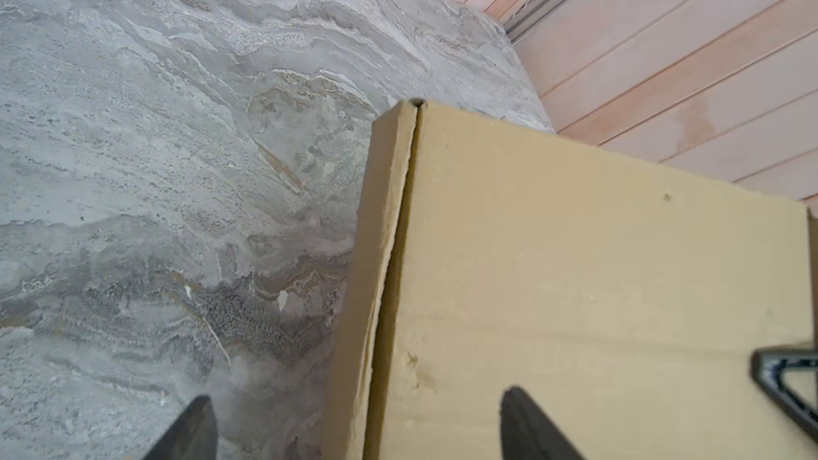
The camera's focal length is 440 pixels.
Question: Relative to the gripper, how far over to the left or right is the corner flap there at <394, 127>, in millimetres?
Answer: right 20 millimetres

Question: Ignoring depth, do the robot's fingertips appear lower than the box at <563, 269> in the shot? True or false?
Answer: true

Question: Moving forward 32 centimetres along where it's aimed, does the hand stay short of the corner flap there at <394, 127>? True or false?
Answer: false

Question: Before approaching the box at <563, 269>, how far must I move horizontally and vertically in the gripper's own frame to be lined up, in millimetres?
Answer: right 106 millimetres, down 55 millimetres

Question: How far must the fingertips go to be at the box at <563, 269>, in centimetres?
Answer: approximately 16.4 centimetres

